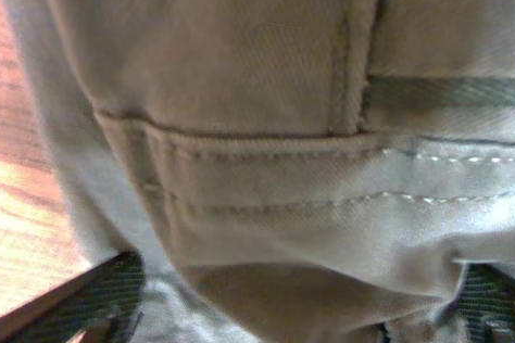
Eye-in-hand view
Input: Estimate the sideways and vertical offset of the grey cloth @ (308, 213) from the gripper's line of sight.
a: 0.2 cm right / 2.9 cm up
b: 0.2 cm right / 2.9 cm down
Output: a
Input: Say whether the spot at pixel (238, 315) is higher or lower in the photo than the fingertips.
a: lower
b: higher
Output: a
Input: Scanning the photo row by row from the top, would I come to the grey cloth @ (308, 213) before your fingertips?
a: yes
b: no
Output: a
